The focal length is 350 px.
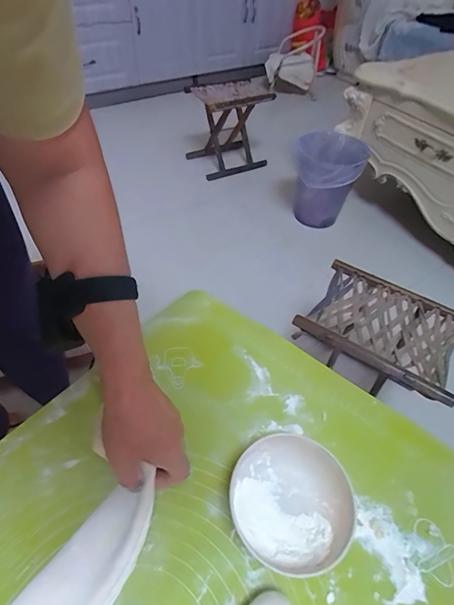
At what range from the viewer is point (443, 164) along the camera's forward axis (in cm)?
112.2

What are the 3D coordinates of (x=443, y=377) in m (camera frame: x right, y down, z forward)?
(0.411, 0.141, 0.663)

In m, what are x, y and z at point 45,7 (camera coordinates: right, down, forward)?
(-0.099, -0.161, 0.191)

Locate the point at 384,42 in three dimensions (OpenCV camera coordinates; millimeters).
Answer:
(923, -1524, 2052)

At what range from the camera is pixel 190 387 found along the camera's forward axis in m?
0.43

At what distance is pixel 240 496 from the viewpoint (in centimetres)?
34.6

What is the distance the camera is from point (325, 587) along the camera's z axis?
31.5 centimetres

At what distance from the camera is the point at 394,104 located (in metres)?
1.15

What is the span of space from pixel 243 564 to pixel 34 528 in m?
0.20

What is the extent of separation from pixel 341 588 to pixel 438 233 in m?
1.22

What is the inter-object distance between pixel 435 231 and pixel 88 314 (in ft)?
4.28

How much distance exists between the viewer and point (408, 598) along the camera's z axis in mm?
307

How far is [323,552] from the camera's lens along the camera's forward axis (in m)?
0.31

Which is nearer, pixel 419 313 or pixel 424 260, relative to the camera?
pixel 419 313

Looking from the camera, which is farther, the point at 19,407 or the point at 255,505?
the point at 19,407

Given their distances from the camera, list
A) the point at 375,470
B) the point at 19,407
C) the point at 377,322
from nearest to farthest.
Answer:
the point at 375,470 < the point at 377,322 < the point at 19,407

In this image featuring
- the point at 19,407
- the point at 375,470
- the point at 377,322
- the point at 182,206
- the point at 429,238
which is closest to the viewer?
the point at 375,470

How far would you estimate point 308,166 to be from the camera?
1246mm

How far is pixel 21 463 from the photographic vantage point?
36.6cm

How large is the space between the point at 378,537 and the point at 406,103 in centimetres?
125.6

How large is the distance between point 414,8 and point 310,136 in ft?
4.21

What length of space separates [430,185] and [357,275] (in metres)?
0.62

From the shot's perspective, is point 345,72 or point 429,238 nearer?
point 429,238
